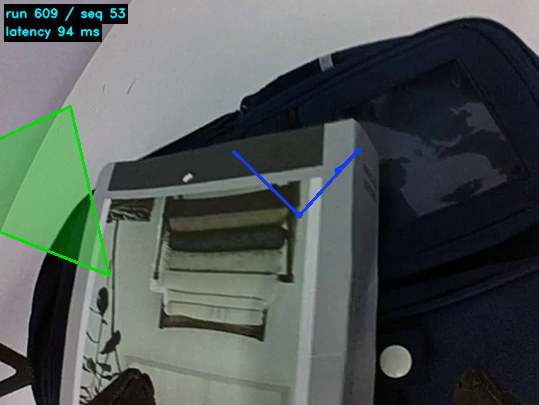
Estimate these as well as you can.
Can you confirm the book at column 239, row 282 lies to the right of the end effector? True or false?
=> False
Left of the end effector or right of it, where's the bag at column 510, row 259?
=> Right, as far as I can tell.
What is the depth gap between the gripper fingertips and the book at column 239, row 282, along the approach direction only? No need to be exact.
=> About 6 centimetres, forward only.
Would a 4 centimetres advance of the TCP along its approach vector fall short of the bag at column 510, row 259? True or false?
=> True
